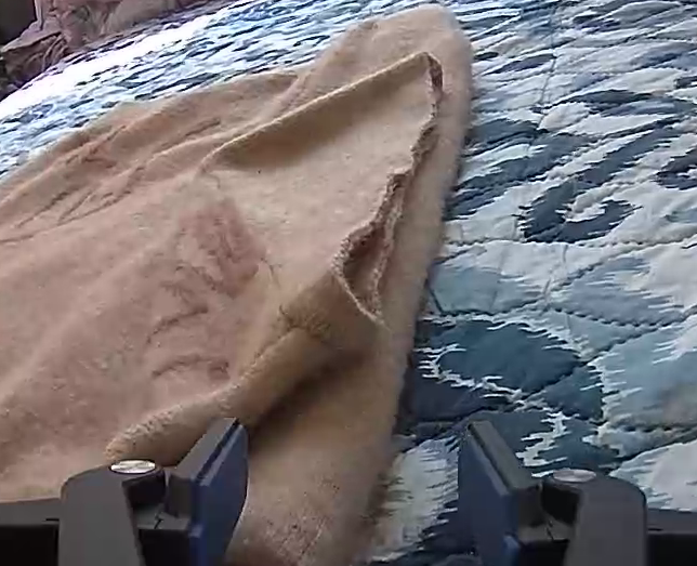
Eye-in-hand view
Range to pixel (267, 288) (mm)? Answer in JSON. -> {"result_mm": 230}
500 mm — is pixel (691, 137) closer than that to the camera? Answer in JSON. -> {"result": true}
How far does the camera sit from pixel (241, 38) (mm)? Answer in JSON. -> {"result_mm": 850}
